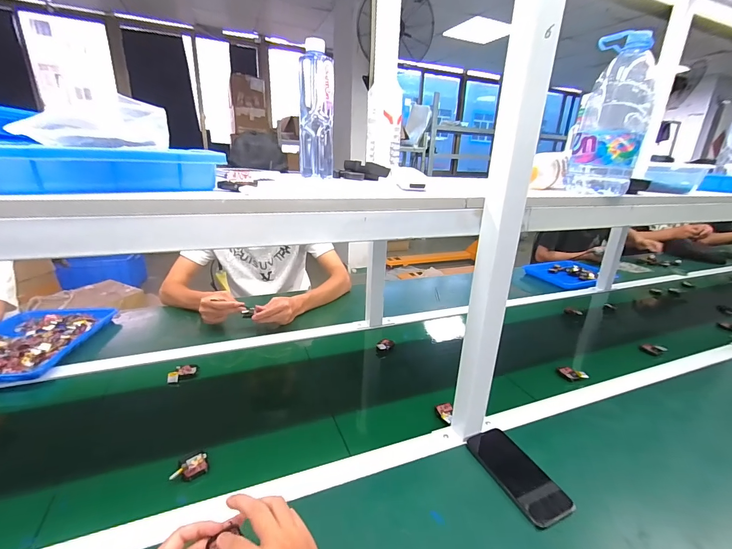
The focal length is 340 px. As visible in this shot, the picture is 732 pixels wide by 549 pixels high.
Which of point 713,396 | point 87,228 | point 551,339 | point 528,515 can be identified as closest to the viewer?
point 87,228

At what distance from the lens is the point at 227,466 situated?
1.726ft

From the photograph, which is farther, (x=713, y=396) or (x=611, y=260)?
(x=611, y=260)

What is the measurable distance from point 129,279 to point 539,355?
255.0 cm

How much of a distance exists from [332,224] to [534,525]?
482 millimetres

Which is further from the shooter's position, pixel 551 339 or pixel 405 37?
pixel 405 37

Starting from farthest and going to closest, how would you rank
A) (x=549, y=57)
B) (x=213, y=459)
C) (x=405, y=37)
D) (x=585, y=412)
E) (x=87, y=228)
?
(x=405, y=37), (x=585, y=412), (x=213, y=459), (x=549, y=57), (x=87, y=228)

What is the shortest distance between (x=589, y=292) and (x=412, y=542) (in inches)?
43.28

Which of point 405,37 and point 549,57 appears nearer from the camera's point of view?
point 549,57

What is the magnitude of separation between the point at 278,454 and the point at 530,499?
389 mm

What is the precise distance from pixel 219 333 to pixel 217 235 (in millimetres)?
634

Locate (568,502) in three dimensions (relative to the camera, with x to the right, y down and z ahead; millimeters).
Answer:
(287, 323, 472)

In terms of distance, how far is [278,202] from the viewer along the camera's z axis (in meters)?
0.384

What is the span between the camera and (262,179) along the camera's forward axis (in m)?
0.572

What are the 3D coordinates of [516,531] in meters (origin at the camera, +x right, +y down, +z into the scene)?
(0.199, 0.341, 0.444)

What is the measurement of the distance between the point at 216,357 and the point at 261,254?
397mm

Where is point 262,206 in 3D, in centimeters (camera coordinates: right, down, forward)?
(-11.4, -7.5, 37.9)

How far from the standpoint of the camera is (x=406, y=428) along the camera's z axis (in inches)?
29.20

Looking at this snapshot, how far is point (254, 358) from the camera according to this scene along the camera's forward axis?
3.050ft

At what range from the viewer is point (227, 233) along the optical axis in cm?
38.4

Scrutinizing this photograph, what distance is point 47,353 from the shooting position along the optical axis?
74.0 centimetres

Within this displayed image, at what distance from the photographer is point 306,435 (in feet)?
1.913

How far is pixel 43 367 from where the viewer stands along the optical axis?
2.284 feet
